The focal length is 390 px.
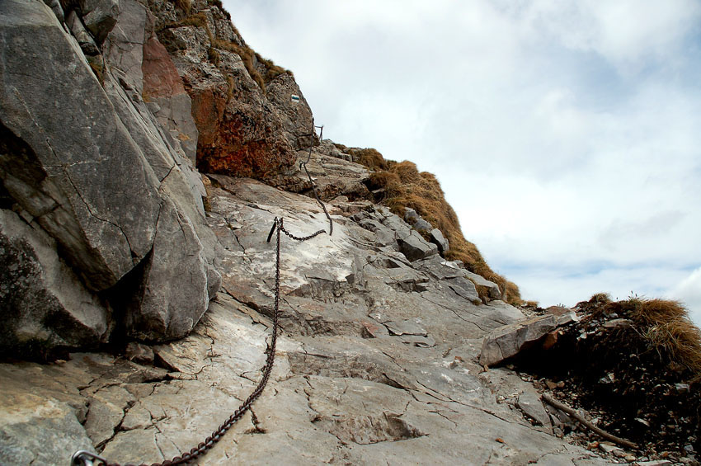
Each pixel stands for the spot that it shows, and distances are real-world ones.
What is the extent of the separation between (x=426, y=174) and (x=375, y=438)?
1997cm

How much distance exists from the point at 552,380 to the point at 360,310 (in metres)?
3.78

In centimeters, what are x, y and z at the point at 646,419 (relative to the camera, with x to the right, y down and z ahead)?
(398, 251, 523)

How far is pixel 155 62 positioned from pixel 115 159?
23.2 feet

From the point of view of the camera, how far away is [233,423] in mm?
3504

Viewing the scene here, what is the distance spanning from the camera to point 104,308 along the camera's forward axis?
159 inches

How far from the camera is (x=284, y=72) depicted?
19.8 meters

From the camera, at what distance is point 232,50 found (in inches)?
520

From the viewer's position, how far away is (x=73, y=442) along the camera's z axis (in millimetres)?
2605

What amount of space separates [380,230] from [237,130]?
5.57 m

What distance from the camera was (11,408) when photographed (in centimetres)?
252

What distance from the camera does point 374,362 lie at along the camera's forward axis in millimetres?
5898

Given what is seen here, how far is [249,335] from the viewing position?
18.4 ft

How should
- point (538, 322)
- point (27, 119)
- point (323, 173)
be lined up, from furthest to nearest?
point (323, 173) → point (538, 322) → point (27, 119)

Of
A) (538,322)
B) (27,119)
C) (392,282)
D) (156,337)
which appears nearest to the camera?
(27,119)

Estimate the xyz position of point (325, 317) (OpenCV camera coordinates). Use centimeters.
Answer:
(-46, 154, 711)

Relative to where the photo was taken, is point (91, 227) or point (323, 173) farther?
point (323, 173)

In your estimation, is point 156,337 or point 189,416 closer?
point 189,416

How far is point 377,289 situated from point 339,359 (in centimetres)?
397

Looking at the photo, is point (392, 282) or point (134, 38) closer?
point (134, 38)

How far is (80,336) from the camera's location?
372 centimetres

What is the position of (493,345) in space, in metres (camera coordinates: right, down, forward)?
(2.66, 2.10, 7.23)

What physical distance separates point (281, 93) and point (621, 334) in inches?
695
